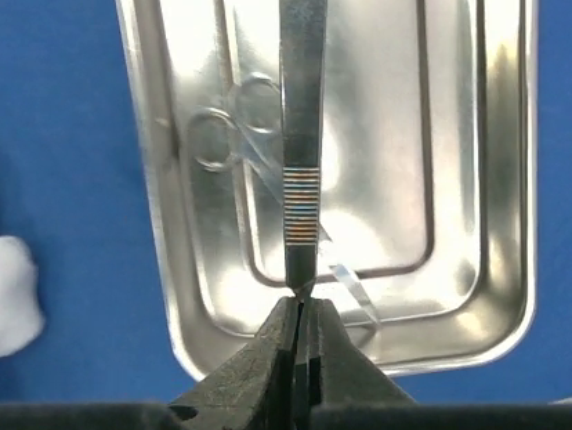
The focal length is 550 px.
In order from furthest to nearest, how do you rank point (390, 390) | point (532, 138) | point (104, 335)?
1. point (104, 335)
2. point (532, 138)
3. point (390, 390)

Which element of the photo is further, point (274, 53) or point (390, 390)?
point (274, 53)

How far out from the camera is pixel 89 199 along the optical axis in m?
0.26

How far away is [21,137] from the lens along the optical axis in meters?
0.25

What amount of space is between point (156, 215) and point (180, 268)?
3.3 cm

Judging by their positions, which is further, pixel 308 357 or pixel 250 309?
pixel 250 309

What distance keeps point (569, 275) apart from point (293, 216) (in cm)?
20.7

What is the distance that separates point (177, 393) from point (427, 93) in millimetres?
194

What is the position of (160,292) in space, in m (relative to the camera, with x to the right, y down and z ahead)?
(-0.060, 0.038, 0.269)

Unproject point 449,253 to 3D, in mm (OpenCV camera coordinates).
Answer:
(84, 20, 274)

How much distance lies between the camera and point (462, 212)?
0.885ft

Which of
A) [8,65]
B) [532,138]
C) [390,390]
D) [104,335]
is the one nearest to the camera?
[390,390]

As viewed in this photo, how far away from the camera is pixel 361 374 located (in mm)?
89

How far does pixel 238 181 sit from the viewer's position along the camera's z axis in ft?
0.86

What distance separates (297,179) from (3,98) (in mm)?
177

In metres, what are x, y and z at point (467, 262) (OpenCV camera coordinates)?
(0.094, 0.024, 0.275)

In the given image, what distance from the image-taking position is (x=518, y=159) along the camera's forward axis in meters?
0.23

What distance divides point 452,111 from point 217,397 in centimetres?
21.5

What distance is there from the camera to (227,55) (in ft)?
0.82

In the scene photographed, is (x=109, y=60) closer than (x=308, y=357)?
No

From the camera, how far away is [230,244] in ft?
0.88

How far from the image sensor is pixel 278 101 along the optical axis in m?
0.26

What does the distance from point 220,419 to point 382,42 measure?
21.8 cm
